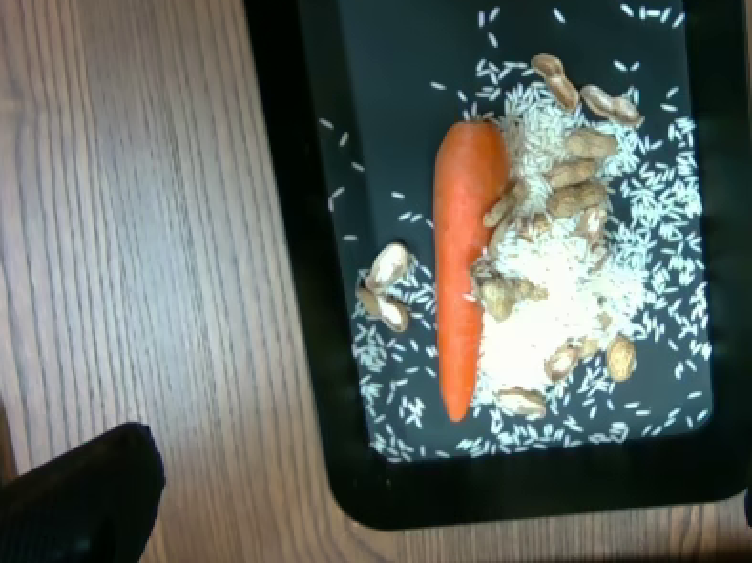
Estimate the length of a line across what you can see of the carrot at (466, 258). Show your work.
Actual size: about 13.7 cm
Endpoints: (458, 421), (474, 123)
Size in pixels = sqrt((474 - 458)^2 + (421 - 123)^2) = 298 px
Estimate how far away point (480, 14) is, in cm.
27.0
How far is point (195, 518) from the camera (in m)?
0.320
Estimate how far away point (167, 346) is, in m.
0.305
